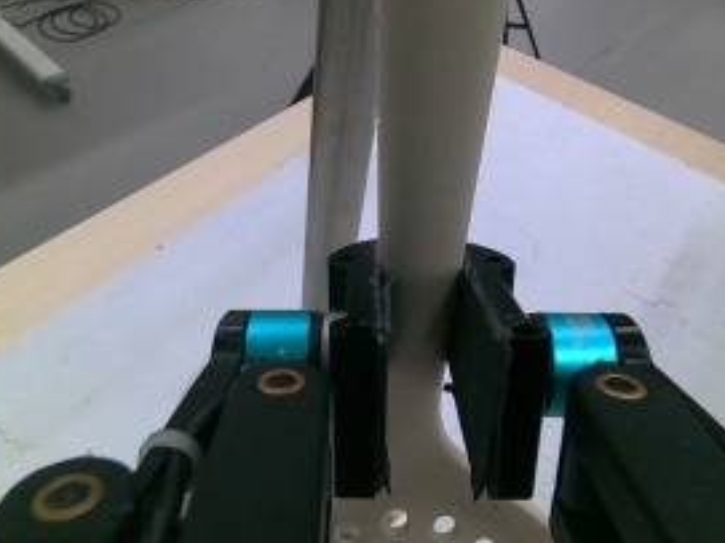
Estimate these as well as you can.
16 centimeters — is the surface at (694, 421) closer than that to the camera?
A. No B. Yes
B.

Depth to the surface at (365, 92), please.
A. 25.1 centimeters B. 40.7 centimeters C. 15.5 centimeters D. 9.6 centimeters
C.

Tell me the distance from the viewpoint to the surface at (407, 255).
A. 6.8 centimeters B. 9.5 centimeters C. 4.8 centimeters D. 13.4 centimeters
B.

